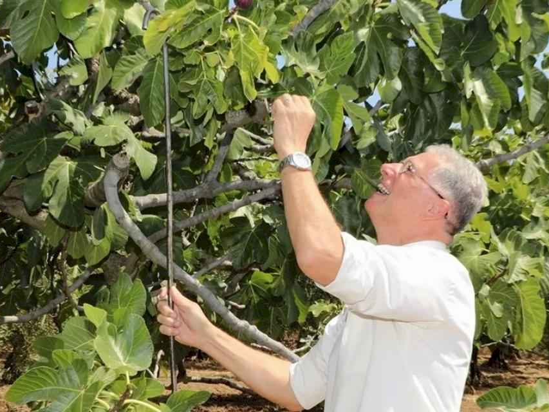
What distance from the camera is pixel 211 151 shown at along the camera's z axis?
3.77 meters

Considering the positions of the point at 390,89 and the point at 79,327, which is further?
the point at 390,89

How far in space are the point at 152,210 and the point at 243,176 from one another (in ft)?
2.40

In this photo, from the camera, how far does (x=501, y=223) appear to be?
5.10 m

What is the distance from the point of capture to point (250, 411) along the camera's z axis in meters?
13.5

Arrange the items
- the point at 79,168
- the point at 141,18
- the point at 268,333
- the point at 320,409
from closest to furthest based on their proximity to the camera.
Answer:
the point at 141,18
the point at 79,168
the point at 268,333
the point at 320,409

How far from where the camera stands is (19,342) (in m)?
13.2

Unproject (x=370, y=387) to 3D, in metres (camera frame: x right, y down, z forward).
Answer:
(0.21, 0.40, 1.92)

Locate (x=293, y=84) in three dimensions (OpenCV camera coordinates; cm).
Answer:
(5, -32, 224)

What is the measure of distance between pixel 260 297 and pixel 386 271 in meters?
1.90

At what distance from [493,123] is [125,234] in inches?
48.1

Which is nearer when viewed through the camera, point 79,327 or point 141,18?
point 79,327

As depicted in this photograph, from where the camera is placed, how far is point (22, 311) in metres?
7.13

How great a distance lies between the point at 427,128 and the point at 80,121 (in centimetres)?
113

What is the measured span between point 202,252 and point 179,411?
7.12 ft

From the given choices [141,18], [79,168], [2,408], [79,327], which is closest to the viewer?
[79,327]

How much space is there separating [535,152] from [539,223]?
37 cm

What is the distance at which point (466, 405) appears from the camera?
48.0 ft

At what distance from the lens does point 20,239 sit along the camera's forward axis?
468 centimetres

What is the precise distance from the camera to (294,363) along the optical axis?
2.42m

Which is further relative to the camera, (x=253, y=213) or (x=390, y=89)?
(x=253, y=213)

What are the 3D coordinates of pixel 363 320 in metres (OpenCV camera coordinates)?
(0.21, 0.27, 2.02)

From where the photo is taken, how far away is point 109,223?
2.70 meters
